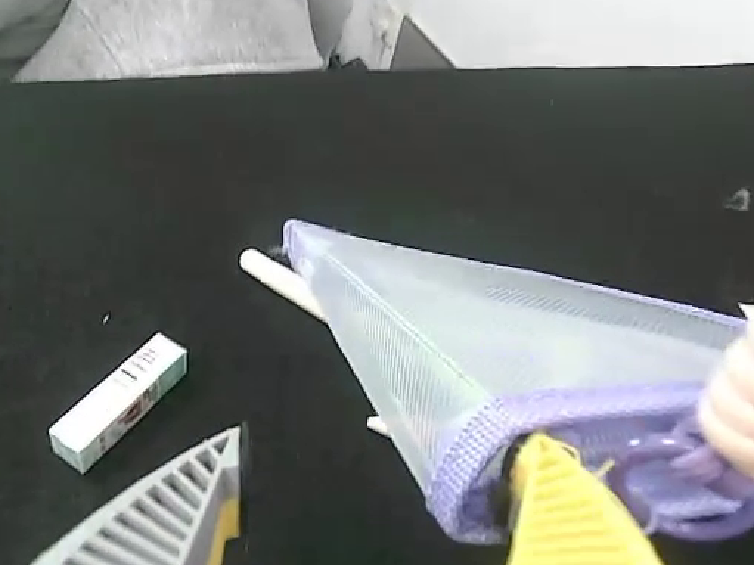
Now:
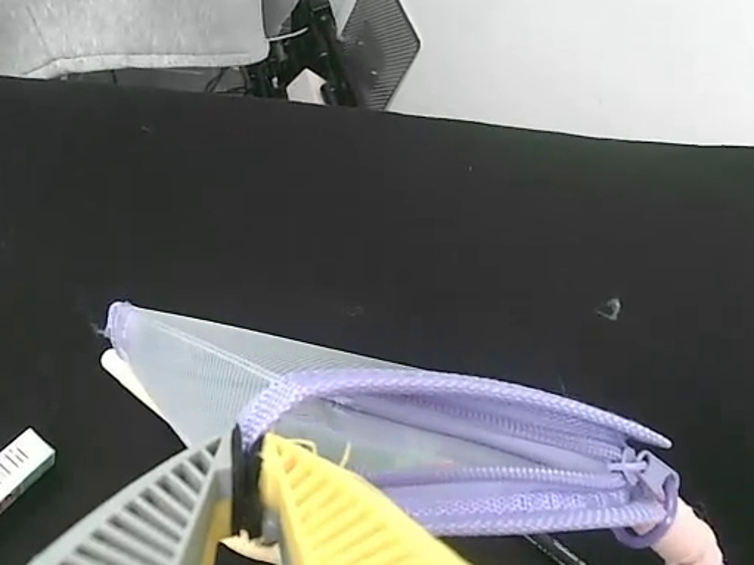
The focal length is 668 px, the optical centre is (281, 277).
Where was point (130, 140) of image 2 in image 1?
[214, 104]
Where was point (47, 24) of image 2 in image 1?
[120, 49]
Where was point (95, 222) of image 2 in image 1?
[192, 168]
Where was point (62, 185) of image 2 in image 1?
[157, 143]
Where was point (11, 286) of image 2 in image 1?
[122, 225]
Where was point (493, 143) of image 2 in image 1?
[569, 75]
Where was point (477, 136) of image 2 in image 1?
[551, 71]
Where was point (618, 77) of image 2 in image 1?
[675, 42]
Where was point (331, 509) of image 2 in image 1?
on the gripper
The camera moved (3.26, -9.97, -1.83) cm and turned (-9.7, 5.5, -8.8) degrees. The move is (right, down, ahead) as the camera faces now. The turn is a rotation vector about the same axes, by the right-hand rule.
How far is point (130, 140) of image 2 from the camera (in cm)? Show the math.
In image 1: (214, 104)
Lens distortion: small
Corrected for the turn = (214, 104) rotated by (9.7, -5.5, 8.8) degrees = (181, -41)
Parallax in y = -41 − 140 = -181 px
Pixels from centre = -41 − 277 = -318 px
Depth = (focal length × move down − pixels from centre × move ahead) ÷ parallax = (668 × (-9.97) − (-318) × (-1.83)) ÷ (-181) = (-6659.96 − 581.94) ÷ (-181) = -7241.9 ÷ (-181) = 40.0 cm
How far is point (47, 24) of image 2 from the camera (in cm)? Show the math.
In image 1: (120, 49)
Lens distortion: small
Corrected for the turn = (120, 49) rotated by (9.7, -5.5, 8.8) degrees = (85, -125)
Parallax in y = -125 − 24 = -149 px
Pixels from centre = -125 − 277 = -402 px
Depth = (focal length × move down − pixels from centre × move ahead) ÷ parallax = (668 × (-9.97) − (-402) × (-1.83)) ÷ (-149) = (-6659.96 − 735.66) ÷ (-149) = -7395.62 ÷ (-149) = 49.6 cm
